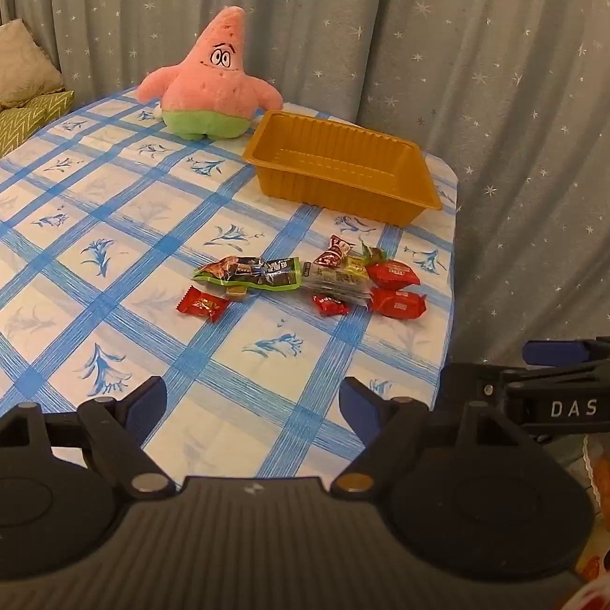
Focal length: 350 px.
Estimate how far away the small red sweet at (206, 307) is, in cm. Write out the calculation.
Actual size ≈ 4.6 cm
Edges: (182, 298), (223, 313)
Apparent size = √((223 - 182)² + (313 - 298)²) = 44 px
Depth = focal length · actual size / apparent size = 350 · 4.6 / 44 = 36.6 cm
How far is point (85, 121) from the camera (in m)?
0.620
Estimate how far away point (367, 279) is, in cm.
37.5
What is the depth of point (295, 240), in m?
0.435
